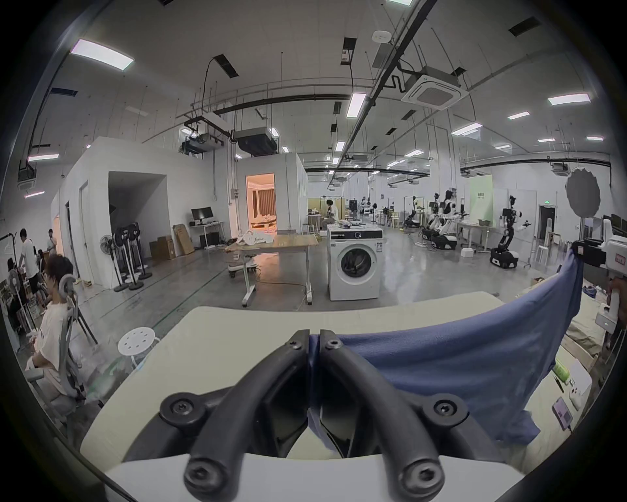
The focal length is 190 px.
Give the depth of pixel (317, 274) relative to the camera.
3.05 metres

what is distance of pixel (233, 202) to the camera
6.32 metres

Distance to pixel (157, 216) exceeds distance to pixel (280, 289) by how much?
1.47 metres

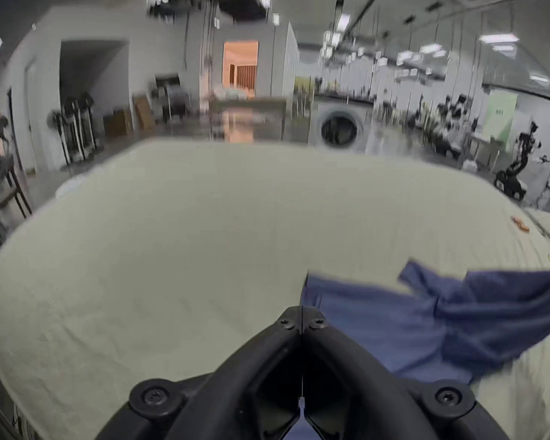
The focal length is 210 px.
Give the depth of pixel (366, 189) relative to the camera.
0.60 metres

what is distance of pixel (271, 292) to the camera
0.30 metres

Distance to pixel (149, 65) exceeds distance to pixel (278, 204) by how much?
3.43 metres

